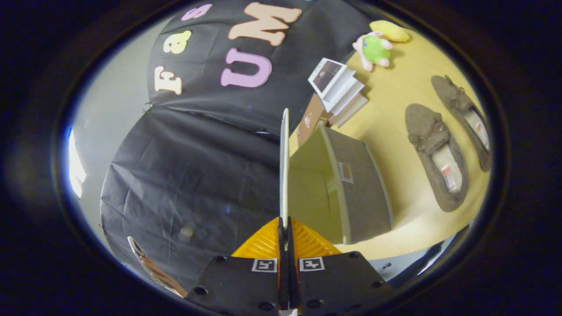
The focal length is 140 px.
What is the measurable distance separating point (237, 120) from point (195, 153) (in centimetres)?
43.7

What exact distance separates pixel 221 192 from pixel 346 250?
2.352 feet

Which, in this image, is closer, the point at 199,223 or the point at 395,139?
the point at 395,139

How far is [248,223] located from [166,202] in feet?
1.657

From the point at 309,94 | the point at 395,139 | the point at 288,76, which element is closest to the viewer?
the point at 395,139

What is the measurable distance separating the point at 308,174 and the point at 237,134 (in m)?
0.761

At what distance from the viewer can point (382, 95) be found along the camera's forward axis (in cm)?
31.4

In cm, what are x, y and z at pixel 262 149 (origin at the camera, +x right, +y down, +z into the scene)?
(-16.2, -11.6, 105.2)

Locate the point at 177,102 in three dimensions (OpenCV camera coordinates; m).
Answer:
(-0.908, -0.592, 0.855)

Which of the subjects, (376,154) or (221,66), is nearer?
(376,154)

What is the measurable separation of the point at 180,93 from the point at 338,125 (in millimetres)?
1176

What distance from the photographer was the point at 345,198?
190 millimetres

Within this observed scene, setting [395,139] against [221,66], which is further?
[221,66]

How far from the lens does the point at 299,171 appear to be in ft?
1.502

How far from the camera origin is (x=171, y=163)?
0.709m

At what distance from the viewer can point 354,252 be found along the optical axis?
0.062 metres

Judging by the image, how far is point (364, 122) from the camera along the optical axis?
38.5 centimetres

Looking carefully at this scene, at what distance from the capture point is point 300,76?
73.3cm

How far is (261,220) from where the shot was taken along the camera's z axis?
76.8cm

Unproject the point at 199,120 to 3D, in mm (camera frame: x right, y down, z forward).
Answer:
(-669, -390, 937)

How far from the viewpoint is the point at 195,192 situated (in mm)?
699

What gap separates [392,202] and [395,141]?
0.538 feet

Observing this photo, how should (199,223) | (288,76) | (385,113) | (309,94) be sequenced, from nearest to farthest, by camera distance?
(385,113) < (199,223) < (288,76) < (309,94)
